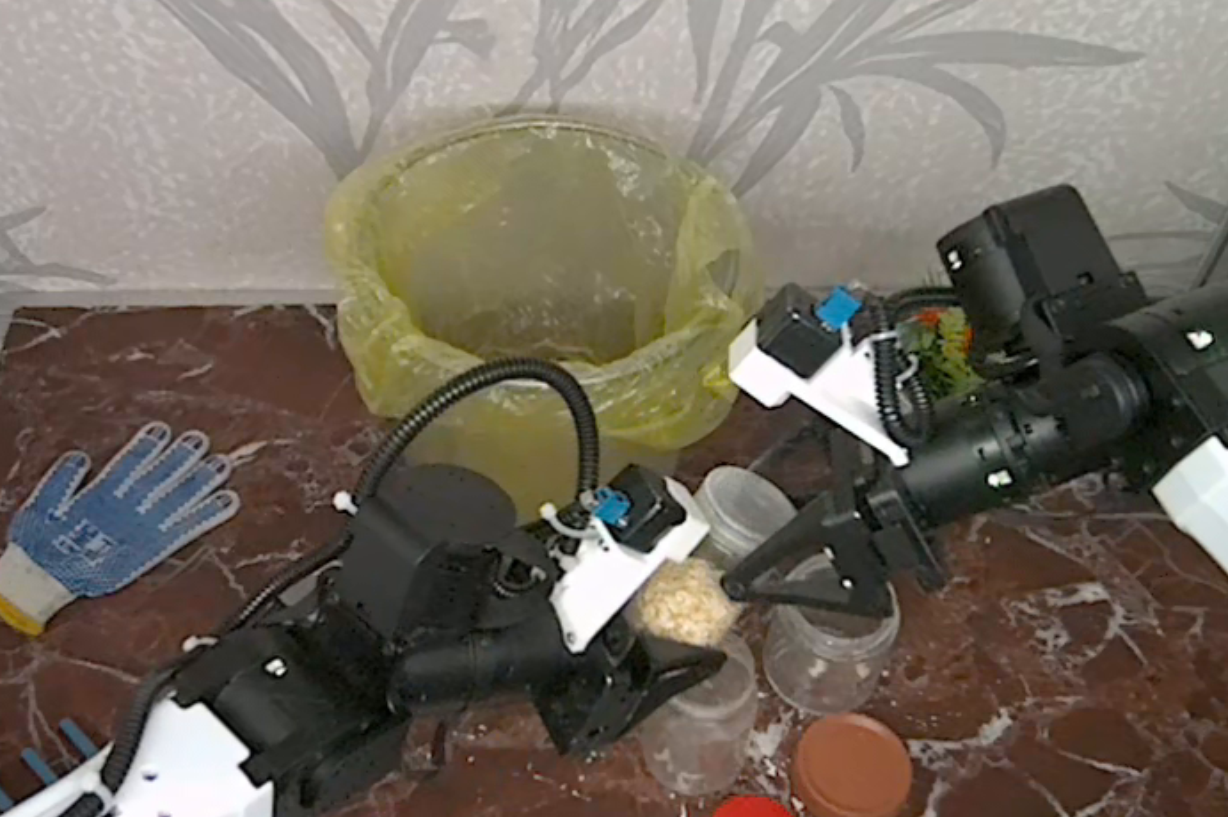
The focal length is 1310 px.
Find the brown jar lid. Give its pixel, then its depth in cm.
(850, 775), 92.1 cm
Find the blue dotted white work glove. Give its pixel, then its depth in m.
(77, 539), 1.059 m
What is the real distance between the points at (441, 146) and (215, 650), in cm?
48.6
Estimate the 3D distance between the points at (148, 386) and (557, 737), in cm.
65.3
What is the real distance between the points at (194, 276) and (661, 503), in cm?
77.1
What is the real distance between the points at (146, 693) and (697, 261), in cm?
46.0
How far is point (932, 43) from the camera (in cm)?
107.1
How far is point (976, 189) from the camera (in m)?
1.189
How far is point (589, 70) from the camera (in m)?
1.090
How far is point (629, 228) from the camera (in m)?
0.965
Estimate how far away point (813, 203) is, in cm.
119.5
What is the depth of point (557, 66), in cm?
108.7
